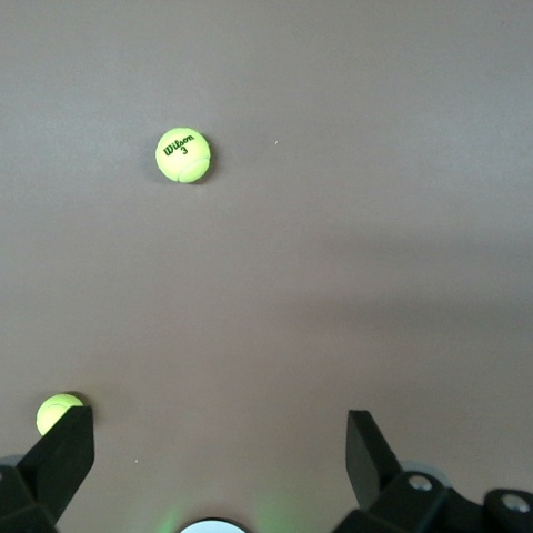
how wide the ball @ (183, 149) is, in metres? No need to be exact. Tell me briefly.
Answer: The breadth of the ball @ (183, 149) is about 0.07 metres.
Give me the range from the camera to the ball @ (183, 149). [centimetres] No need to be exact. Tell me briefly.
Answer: The ball @ (183, 149) lies at roughly 53 centimetres from the camera.
